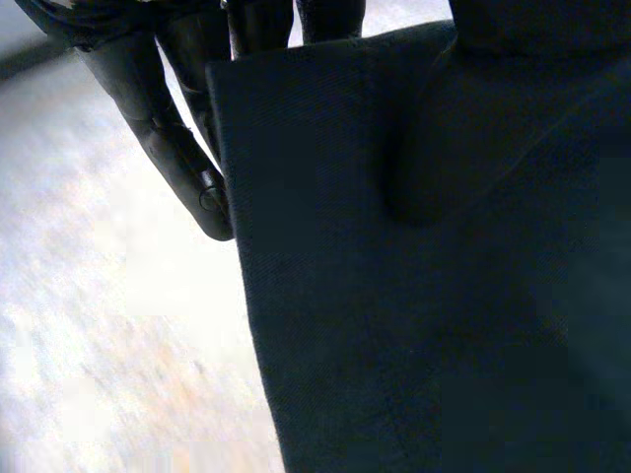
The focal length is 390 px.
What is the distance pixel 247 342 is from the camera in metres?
0.64
